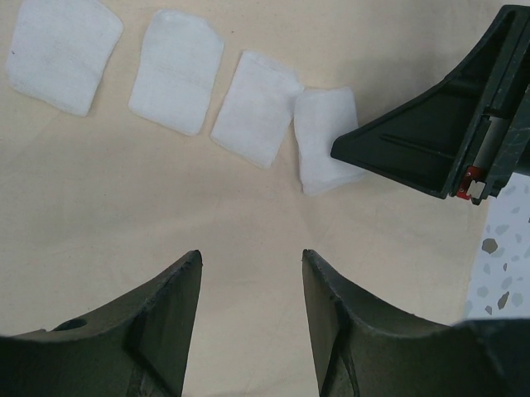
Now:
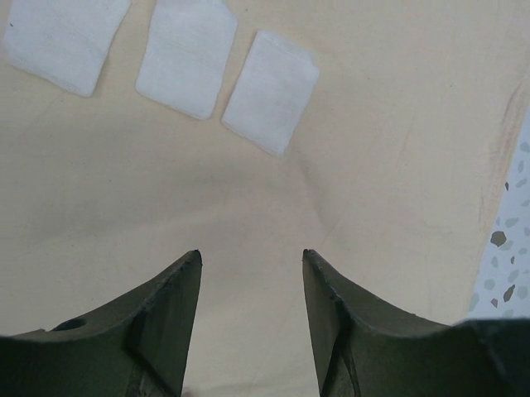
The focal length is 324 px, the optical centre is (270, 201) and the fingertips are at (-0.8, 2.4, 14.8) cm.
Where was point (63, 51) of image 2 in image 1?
[61, 74]
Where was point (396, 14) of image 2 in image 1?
[376, 32]
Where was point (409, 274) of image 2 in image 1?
[400, 281]
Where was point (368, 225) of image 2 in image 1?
[357, 234]
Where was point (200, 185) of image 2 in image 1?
[192, 197]
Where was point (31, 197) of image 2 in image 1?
[30, 211]
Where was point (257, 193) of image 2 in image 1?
[246, 204]
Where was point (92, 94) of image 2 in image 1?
[87, 114]
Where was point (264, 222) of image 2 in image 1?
[255, 232]
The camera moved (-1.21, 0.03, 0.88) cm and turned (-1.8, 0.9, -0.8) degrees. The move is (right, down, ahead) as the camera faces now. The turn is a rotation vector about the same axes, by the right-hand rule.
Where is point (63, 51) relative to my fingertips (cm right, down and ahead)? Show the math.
Same point in image 1: (61, 74)
Lens distortion: small, but the parallax is too slight for a reliable depth
Depth ≈ 17.7 cm
Right of the camera ≈ -11.5 cm
Down from the camera ≈ -8.3 cm
Offset = (right, down, depth) − fingertips = (-11.5, -8.3, 17.7) − (-0.8, 2.4, 14.8) = (-10.7, -10.7, 2.9) cm
Is that point where the fingertips would close? no
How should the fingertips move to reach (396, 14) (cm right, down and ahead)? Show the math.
Same point in image 1: (376, 32)
Lens distortion: small
Corrected for the turn = (376, 32) rotated by (1.8, -0.9, 0.8) degrees = (375, 21)
Disparity in x = 375 − 396 = -21 px
Pixels from centre = 375 − 270 = 105 px
Depth = (focal length × move right − pixels from centre × move ahead) ÷ disparity = (324 × (-1.21) − 105 × 0.88) ÷ (-21) = (-392.04 − 92.4) ÷ (-21) = -484.44 ÷ (-21) = 23.1 cm
Right of the camera ≈ 9.1 cm
Down from the camera ≈ -13.6 cm
Offset = (right, down, depth) − fingertips = (9.1, -13.6, 23.1) − (-0.8, 2.4, 14.8) = (9.9, -16.0, 8.3) cm
Is that point where the fingertips would close? no
